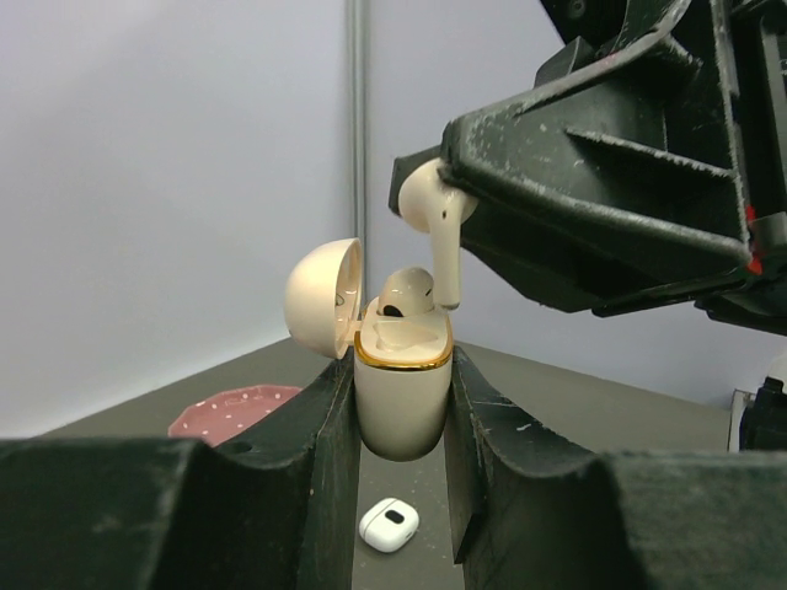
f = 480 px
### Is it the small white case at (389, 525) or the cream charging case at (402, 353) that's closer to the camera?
The cream charging case

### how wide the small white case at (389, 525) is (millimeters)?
49 mm

